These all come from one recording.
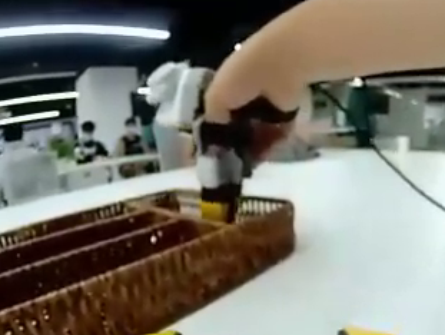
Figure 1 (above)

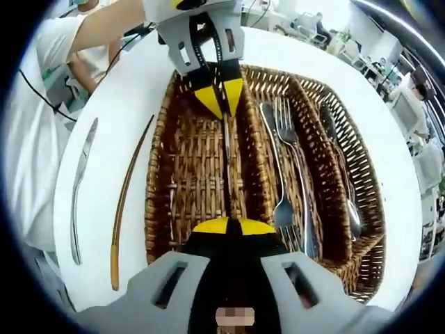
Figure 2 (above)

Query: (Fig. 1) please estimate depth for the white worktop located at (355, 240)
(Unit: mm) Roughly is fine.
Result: Approximately 318 millimeters.
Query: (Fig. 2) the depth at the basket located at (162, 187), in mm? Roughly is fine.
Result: Around 110 millimeters.
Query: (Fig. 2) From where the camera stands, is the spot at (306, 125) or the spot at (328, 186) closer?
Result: The spot at (328, 186) is nearer.
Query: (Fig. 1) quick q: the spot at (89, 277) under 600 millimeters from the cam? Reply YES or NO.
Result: YES
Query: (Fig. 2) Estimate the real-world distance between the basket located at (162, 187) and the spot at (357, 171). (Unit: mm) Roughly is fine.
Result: roughly 242 millimeters
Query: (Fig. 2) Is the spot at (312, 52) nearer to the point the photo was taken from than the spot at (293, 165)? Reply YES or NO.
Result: NO
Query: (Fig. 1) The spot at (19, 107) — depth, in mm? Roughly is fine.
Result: About 3926 millimeters.
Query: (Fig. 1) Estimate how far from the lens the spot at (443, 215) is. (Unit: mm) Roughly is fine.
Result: 354 millimeters from the camera.
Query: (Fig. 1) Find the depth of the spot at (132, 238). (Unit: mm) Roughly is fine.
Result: 278 millimeters.
